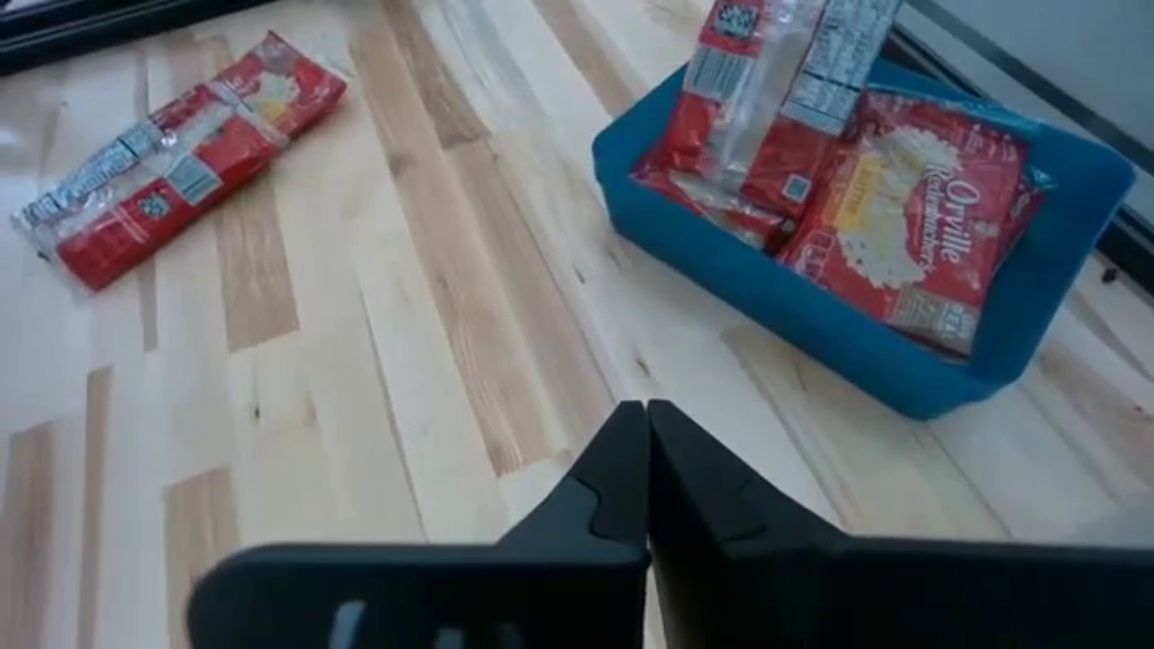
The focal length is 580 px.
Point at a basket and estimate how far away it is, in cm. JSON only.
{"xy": [924, 384], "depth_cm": 29.1}
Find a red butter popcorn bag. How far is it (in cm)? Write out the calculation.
Pixel: (199, 146)
Edges: (49, 259), (311, 61)
Apparent size = √((311 - 49)² + (259 - 61)²) = 328 px
True size ≈ 25.0 cm
Distance = focal length × true size / apparent size = 580 × 25.0 / 328 = 44.2 cm
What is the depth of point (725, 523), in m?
0.062
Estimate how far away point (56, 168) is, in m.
0.484
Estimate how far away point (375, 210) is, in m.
0.434
